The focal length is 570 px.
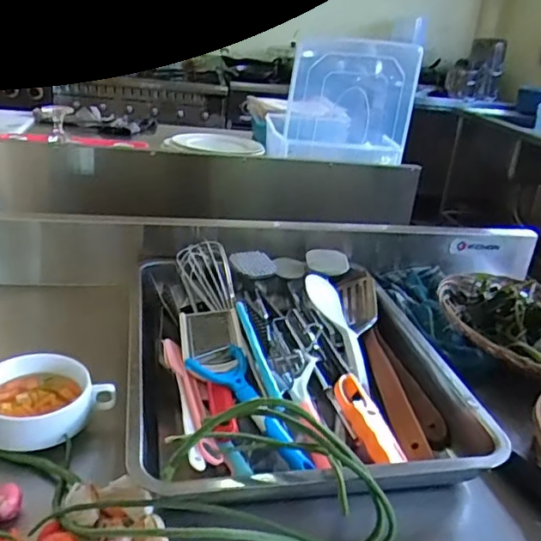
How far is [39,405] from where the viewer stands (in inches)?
21.49

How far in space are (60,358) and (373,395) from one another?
0.335 metres

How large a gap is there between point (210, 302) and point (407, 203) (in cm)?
78.7

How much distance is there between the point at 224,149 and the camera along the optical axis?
1395 millimetres

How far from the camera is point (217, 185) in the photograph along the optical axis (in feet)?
7.351

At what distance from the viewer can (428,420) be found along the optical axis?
60.4 centimetres

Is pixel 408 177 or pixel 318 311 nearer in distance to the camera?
pixel 318 311

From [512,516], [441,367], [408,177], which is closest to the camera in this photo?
[512,516]

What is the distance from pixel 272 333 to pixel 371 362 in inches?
4.93

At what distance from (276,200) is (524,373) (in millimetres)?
1541

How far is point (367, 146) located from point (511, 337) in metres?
0.714

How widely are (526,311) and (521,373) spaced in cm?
11.5

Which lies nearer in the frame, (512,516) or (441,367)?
(512,516)

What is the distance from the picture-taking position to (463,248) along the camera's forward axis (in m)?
0.929

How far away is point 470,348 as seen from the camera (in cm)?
72.0

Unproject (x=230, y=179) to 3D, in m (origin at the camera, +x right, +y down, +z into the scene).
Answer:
(-0.153, -0.351, 2.202)

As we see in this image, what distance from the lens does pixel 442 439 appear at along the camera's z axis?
58.2cm

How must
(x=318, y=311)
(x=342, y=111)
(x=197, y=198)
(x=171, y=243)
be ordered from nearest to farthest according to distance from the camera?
(x=318, y=311), (x=171, y=243), (x=342, y=111), (x=197, y=198)

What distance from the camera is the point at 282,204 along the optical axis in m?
2.118

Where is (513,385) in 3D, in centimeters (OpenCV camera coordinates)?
(28.5, 13.6, 67.5)

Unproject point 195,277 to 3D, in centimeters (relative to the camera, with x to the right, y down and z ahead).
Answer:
(-9.9, 1.0, 75.5)

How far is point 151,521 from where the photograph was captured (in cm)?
42.9

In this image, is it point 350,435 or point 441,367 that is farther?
point 441,367
